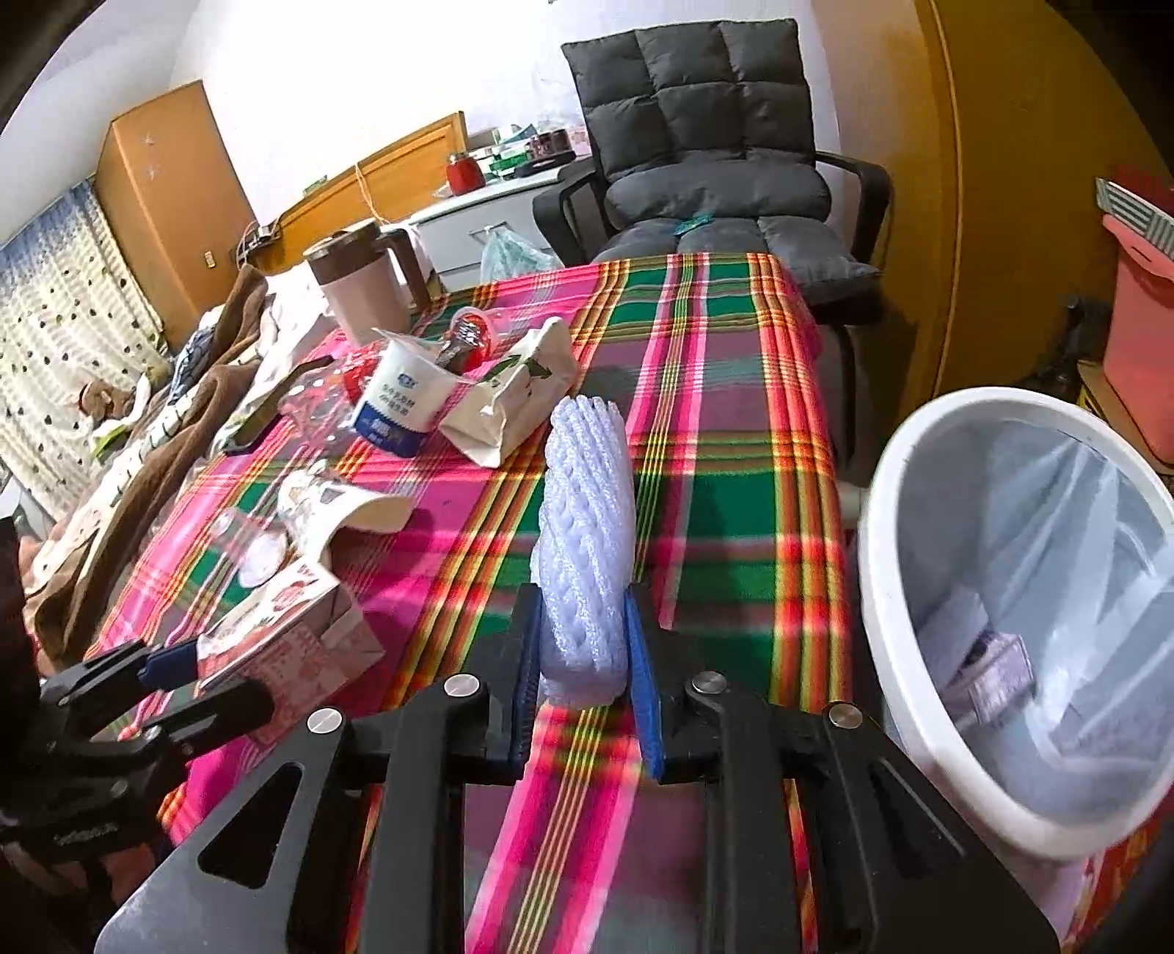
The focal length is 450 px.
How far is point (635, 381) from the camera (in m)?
0.262
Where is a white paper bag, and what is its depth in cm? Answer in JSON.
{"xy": [519, 392], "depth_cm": 21.8}
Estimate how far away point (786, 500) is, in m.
0.173
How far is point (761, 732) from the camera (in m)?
0.063
